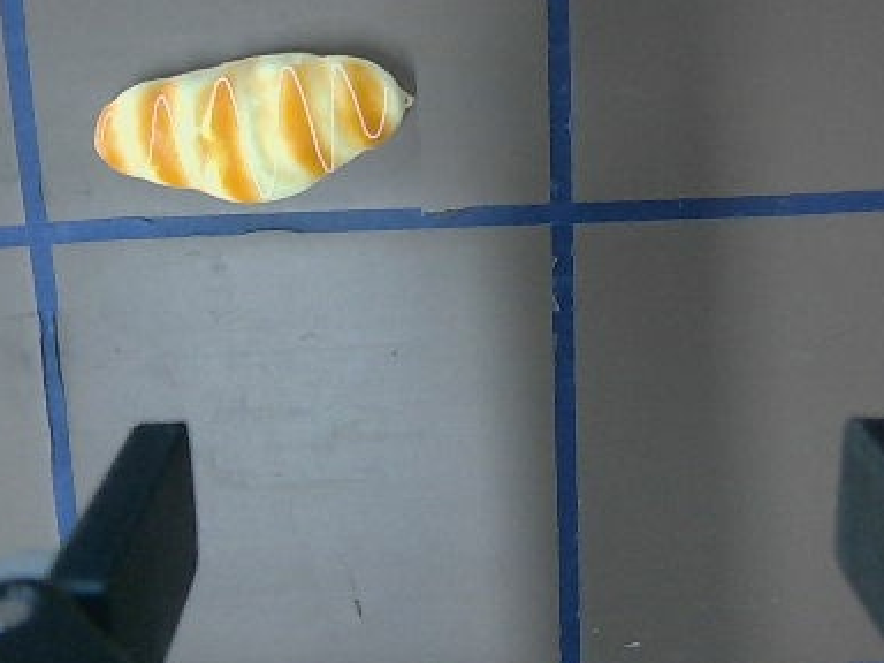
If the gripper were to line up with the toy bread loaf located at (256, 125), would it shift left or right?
Left, as far as I can tell.
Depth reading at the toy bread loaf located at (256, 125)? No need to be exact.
Its depth is about 448mm.
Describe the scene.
A grey surface is divided into a grid by blue lines. A bread-shaped item with orange-brown and cream stripes and a white zigzag lies at the upper left. Dark gripper fingers show at the lower left and right edges.
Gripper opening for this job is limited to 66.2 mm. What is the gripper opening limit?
66.2 mm
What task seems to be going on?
Probably reaching to pick up the bread-shaped item
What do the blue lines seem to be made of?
They seem to be made of strips of adhesive tape.
